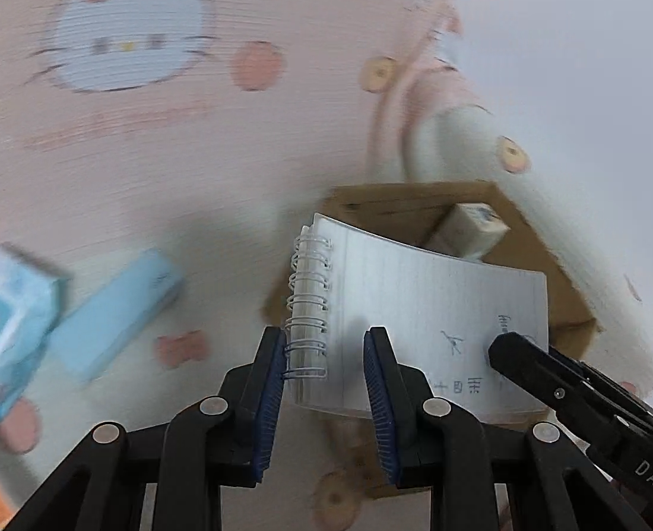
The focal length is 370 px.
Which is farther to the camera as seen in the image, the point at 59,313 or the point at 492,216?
the point at 492,216

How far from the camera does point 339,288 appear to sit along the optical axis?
0.462ft

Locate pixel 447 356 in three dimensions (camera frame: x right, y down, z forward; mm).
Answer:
(53, 41, 151)

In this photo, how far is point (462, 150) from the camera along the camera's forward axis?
482 millimetres

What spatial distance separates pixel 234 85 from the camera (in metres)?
0.383

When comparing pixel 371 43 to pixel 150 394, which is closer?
pixel 150 394

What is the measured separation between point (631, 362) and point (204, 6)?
68.9 cm

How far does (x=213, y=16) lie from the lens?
1.031 feet

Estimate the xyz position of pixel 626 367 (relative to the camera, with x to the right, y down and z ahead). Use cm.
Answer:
(41.2, 15.0, 36.2)

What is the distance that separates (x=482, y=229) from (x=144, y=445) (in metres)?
0.401

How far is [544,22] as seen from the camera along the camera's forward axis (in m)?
0.429

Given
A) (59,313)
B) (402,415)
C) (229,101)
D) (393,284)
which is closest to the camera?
(402,415)

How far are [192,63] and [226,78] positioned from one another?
0.158 feet

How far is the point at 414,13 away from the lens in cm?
47.8

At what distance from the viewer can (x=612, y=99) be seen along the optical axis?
400 millimetres

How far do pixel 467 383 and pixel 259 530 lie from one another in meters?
0.252

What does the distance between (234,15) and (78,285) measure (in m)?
0.338

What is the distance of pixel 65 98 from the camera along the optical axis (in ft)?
0.856

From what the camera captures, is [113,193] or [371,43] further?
[371,43]

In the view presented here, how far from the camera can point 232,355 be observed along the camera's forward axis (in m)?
0.361

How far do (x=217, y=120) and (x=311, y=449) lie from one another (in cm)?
37.9

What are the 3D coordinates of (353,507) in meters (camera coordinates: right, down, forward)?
(0.026, 0.246, 0.310)

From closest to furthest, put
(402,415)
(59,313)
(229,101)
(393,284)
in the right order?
(402,415) → (393,284) → (59,313) → (229,101)
